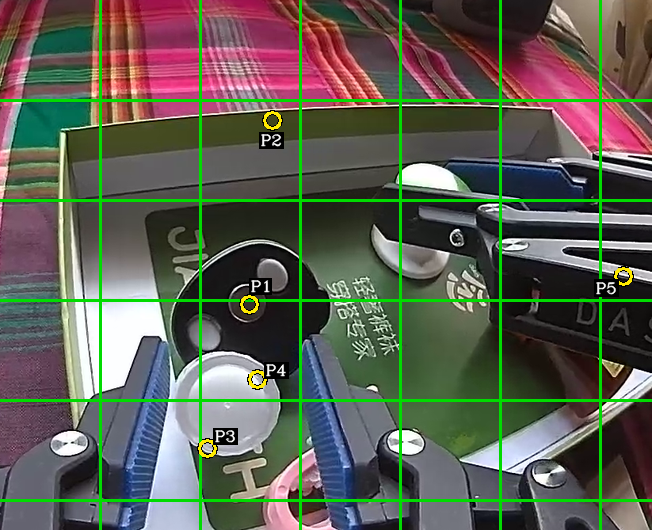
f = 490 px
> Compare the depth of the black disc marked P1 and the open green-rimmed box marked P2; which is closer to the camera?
The black disc
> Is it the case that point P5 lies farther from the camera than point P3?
No
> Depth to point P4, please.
12.2 centimeters
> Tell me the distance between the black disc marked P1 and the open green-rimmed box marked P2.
7.8 centimeters
